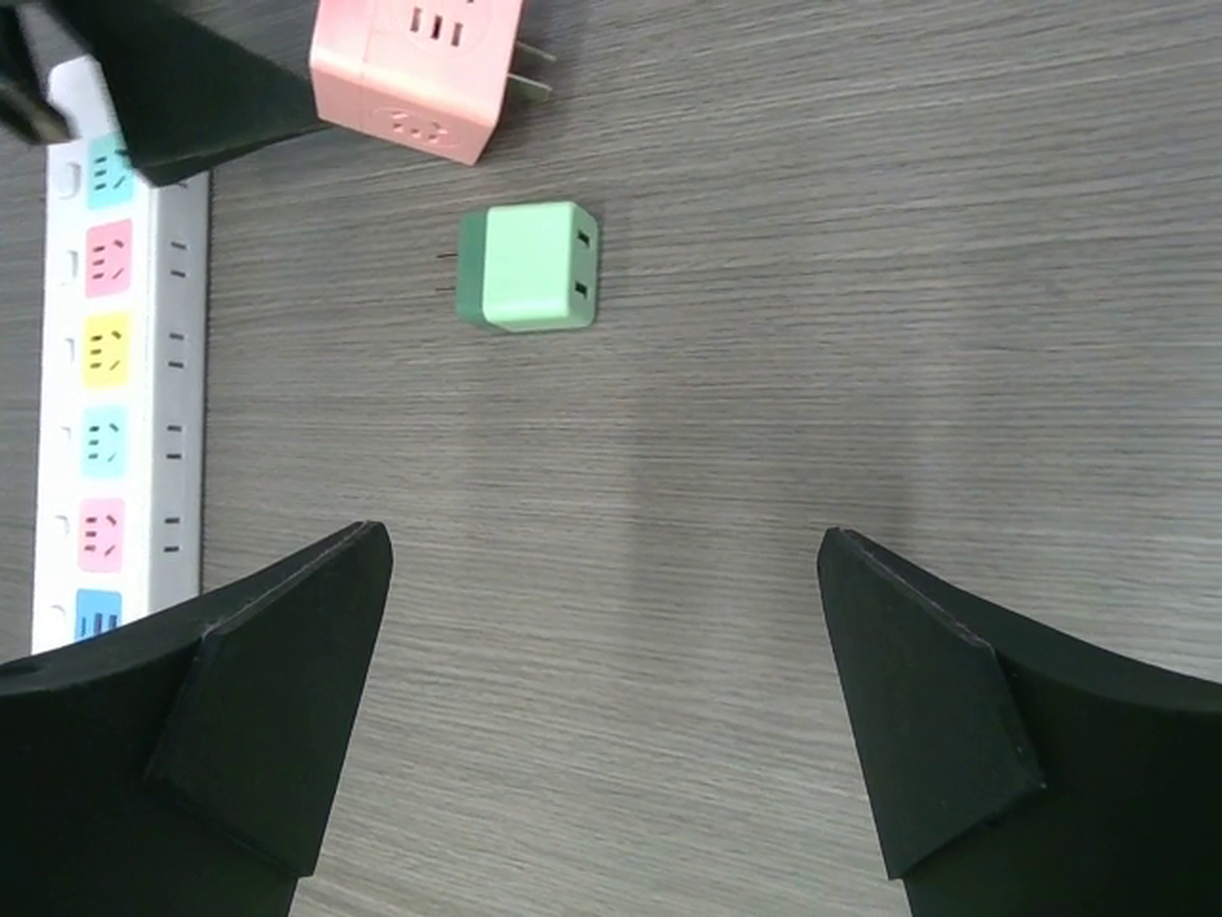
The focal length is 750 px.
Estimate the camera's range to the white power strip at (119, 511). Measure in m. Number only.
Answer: 0.330
